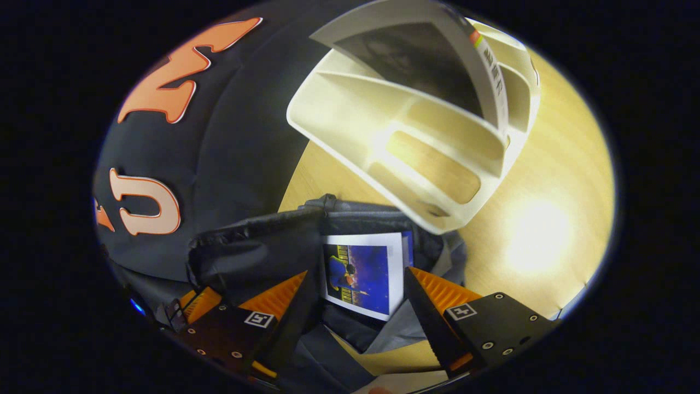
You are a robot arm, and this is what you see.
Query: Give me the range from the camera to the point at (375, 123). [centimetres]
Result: 26.8 cm.
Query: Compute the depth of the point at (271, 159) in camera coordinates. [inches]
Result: 18.3 in.
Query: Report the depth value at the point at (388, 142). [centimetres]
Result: 28.8 cm.
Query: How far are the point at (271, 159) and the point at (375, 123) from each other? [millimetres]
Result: 340 mm.
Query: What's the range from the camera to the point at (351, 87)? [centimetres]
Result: 19.4 cm.
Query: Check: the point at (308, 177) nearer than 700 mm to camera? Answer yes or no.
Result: Yes.
